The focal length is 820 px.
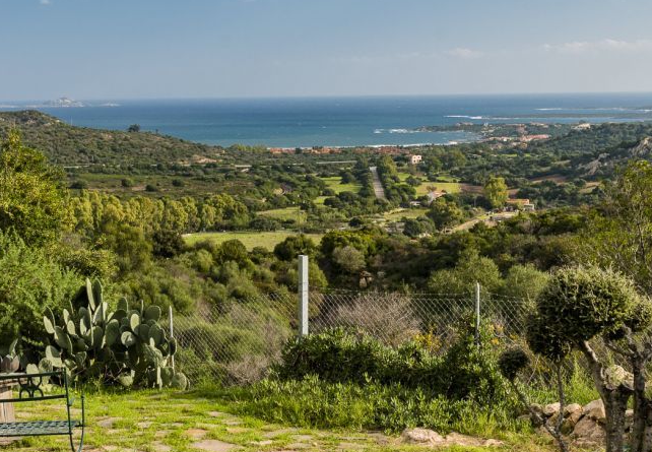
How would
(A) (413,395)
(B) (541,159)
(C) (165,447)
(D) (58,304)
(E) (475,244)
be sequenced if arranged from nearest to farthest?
(C) (165,447) → (A) (413,395) → (D) (58,304) → (E) (475,244) → (B) (541,159)

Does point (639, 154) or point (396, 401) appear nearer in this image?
point (396, 401)

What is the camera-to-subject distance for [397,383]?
872cm

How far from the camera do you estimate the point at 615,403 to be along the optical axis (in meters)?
5.79

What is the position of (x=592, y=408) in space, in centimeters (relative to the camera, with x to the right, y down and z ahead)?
(249, 171, 772)

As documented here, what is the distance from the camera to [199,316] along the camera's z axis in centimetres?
1315

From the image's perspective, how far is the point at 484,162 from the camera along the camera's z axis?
253 feet

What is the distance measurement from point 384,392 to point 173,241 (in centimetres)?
2301

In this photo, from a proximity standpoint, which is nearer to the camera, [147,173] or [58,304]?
[58,304]

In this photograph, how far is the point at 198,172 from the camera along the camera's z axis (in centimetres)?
6451

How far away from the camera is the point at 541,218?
95.7ft

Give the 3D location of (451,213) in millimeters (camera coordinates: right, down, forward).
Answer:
(6586, -623, 43411)

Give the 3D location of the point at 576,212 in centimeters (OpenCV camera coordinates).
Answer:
(846, -43, 2804)

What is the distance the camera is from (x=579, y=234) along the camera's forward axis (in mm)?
19495

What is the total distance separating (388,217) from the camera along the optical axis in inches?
1852

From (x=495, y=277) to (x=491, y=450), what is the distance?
15.1 metres

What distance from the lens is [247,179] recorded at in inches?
2460

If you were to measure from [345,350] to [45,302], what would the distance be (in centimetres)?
430

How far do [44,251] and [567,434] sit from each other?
10.1 m

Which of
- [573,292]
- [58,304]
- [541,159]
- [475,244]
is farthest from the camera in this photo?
[541,159]

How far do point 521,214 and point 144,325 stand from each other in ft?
75.8

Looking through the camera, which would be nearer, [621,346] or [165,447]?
[621,346]

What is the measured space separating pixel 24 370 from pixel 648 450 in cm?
678
